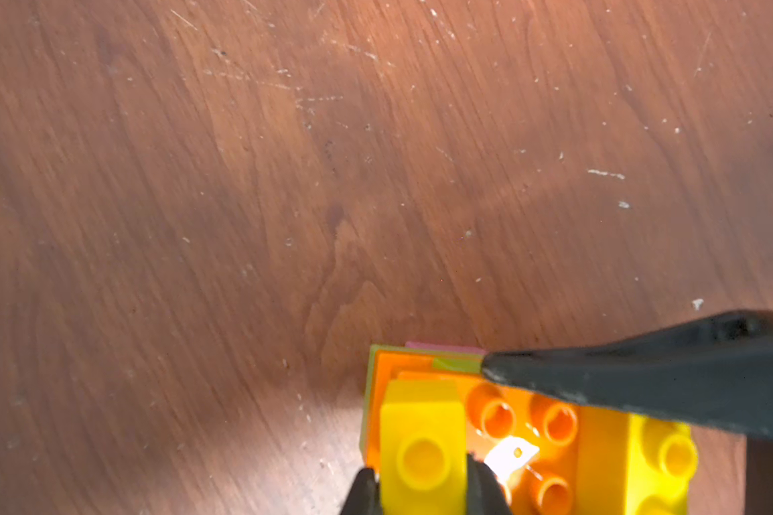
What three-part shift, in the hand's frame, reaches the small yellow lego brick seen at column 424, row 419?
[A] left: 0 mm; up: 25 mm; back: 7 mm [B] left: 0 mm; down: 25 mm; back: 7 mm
A
